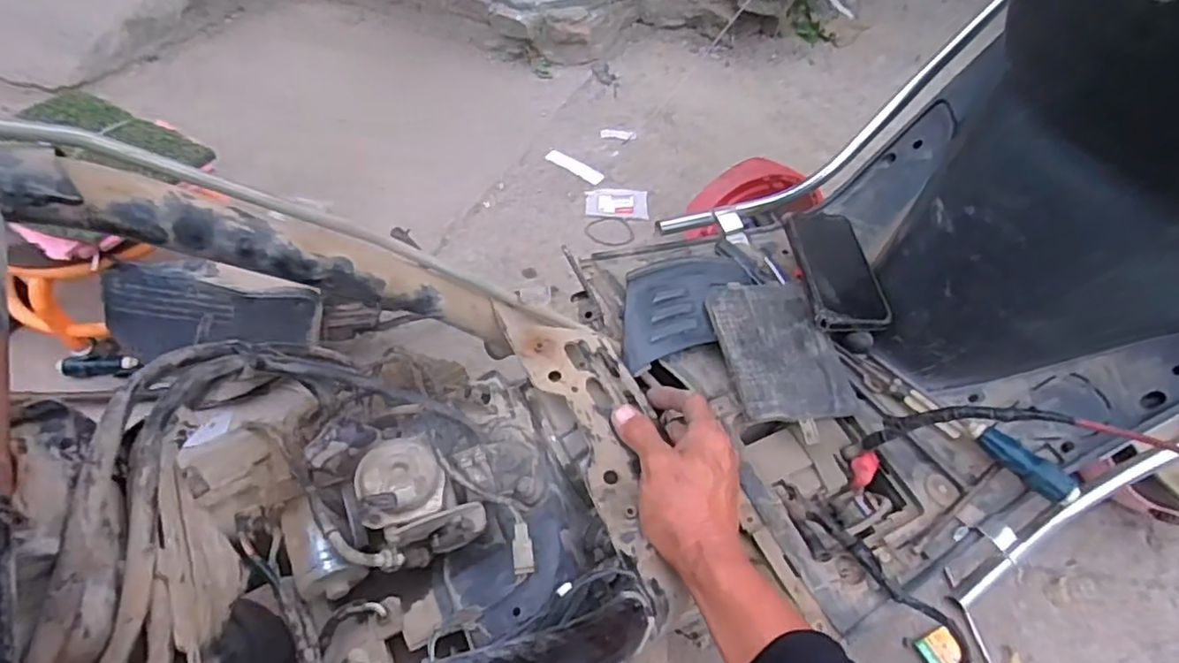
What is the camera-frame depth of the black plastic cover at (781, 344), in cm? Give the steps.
Edge pixels: (758, 285), (804, 420)
True span across the line of sight ≈ 14.6 cm
Apparent span = √((804 - 758)² + (420 - 285)²) = 143 px
Focal length ≈ 650 px
Depth = focal length × true span / apparent span = 650 × 14.6 / 143 = 66.4 cm
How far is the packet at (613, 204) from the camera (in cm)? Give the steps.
Edge pixels: (584, 201), (647, 205)
True span across the line of sight ≈ 12.0 cm
Apparent span = √((647 - 584)² + (205 - 201)²) = 63 px
Depth = focal length × true span / apparent span = 650 × 12.0 / 63 = 123.8 cm
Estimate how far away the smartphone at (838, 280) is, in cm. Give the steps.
Edge pixels: (818, 211), (859, 332)
True span across the line of sight ≈ 13.9 cm
Apparent span = √((859 - 818)² + (332 - 211)²) = 128 px
Depth = focal length × true span / apparent span = 650 × 13.9 / 128 = 70.6 cm
